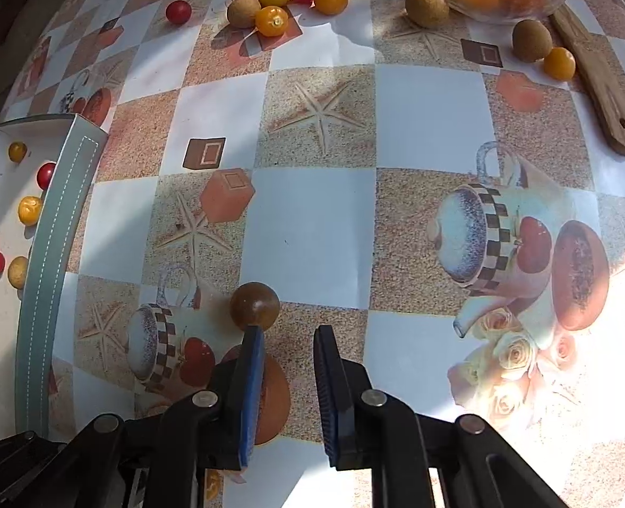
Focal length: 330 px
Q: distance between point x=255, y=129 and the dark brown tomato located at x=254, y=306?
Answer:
I get 3.8 inches.
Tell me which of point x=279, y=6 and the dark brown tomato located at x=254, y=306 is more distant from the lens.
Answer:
Point x=279, y=6 lies farther out.
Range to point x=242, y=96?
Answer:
The camera is 6.9 inches from point x=242, y=96.
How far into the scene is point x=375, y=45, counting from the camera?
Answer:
Roughly 6.4 inches.
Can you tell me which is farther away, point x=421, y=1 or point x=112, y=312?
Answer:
That's point x=112, y=312.
